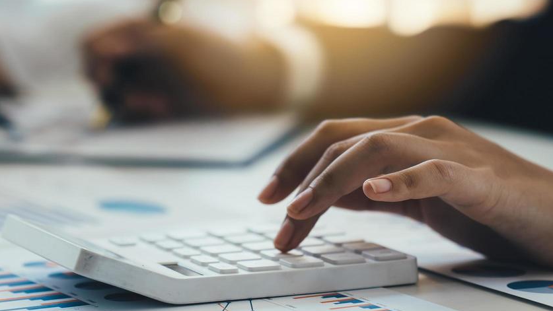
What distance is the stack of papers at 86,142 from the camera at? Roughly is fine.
98 cm
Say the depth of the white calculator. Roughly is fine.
63 cm
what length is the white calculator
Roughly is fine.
17 cm
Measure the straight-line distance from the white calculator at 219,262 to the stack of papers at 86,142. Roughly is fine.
37 cm
